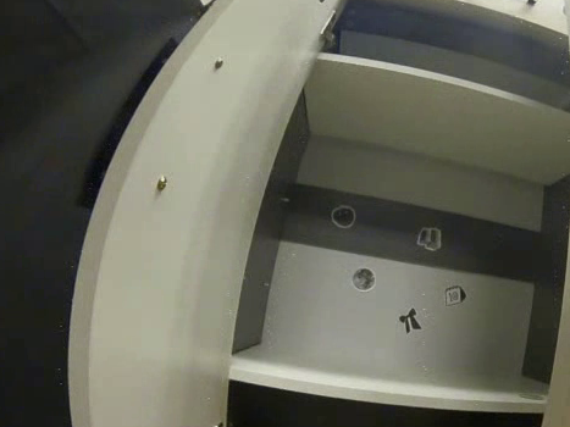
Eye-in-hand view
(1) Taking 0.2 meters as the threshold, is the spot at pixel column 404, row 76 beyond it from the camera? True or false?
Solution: true
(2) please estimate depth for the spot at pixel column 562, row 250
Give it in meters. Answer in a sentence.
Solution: The spot at pixel column 562, row 250 appears at a camera distance of 0.515 meters.
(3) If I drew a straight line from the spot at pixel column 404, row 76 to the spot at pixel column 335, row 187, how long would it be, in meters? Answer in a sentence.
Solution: A string stretched from the spot at pixel column 404, row 76 to the spot at pixel column 335, row 187 would measure 0.261 meters.
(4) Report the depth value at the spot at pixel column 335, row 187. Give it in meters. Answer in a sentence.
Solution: The camera sees the spot at pixel column 335, row 187 at a depth of 0.677 meters.
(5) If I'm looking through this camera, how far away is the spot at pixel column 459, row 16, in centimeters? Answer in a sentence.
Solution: The z-distance from the camera to the spot at pixel column 459, row 16 is 49.1 centimeters.
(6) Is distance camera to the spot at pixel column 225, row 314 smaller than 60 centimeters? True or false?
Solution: true
